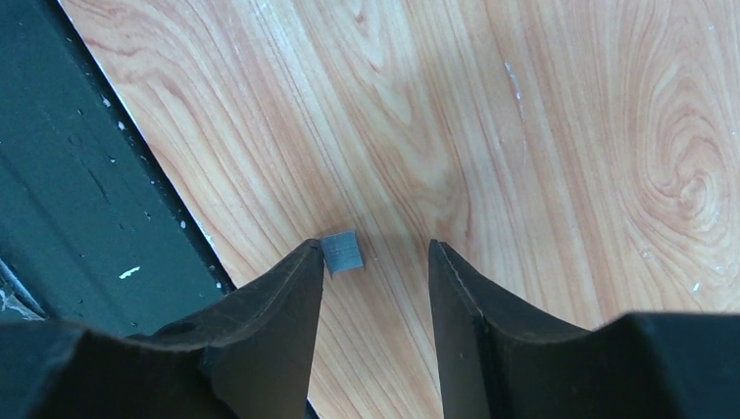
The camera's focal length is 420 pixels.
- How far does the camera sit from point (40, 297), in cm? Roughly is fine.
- ~15 centimetres
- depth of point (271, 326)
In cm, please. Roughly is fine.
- ~8 centimetres
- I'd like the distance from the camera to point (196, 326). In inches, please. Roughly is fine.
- ~3 inches
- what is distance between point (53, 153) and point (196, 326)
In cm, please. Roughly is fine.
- ~10 centimetres
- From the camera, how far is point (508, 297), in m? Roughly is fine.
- ~0.09 metres
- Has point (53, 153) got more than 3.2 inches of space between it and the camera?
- Yes
